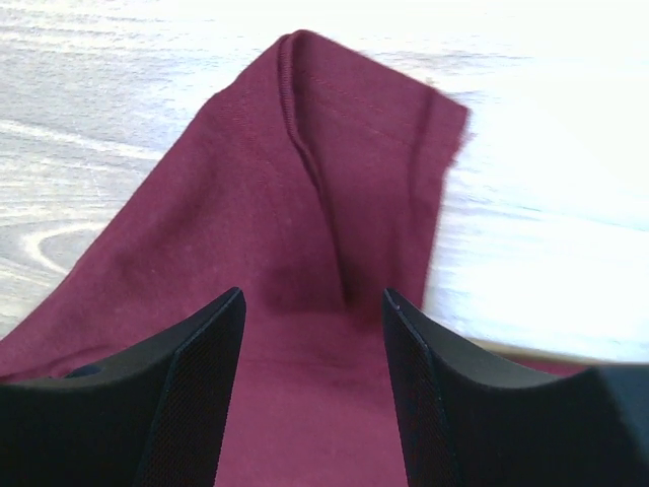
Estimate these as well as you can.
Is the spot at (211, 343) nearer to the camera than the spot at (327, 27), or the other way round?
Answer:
the spot at (211, 343)
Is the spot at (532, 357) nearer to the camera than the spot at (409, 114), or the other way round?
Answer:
the spot at (409, 114)
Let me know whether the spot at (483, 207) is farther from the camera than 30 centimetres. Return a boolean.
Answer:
false
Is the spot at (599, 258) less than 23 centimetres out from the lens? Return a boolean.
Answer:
true
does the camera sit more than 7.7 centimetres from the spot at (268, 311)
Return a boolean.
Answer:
true
